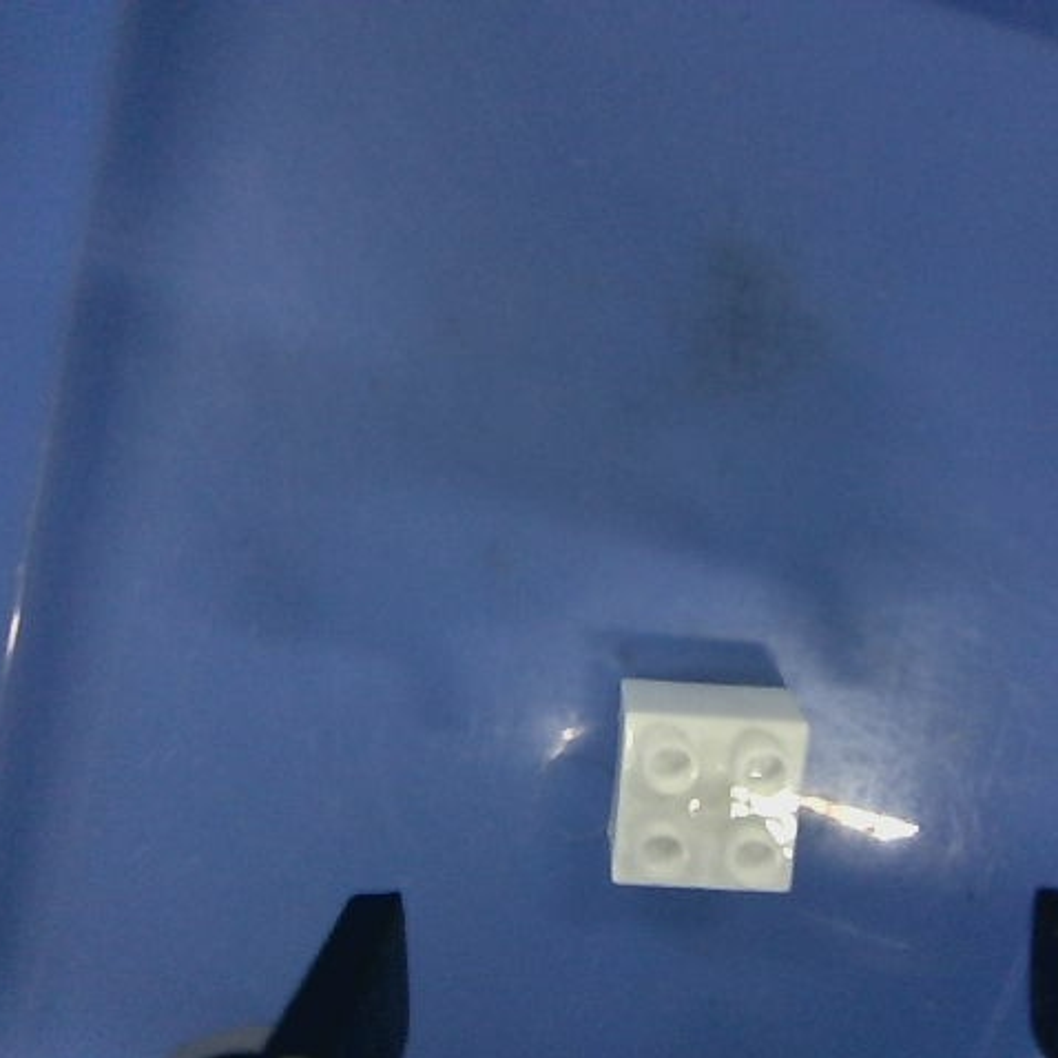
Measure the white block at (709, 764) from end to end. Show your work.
Physical span ≈ 3.7 cm
Endpoints: (702, 886), (714, 685)
Span in the image = √((714 - 702)² + (886 - 685)²) = 201 px
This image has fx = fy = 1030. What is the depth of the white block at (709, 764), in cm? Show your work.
Depth = focal length · physical span / span in the image = 1030 · 3.7 / 201 = 19.0 cm
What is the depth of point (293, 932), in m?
0.210
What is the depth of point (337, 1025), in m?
0.114
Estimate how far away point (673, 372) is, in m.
0.192
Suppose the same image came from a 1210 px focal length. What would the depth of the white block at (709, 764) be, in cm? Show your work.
Depth = focal length · physical span / span in the image = 1210 · 3.7 / 201 = 22.3 cm
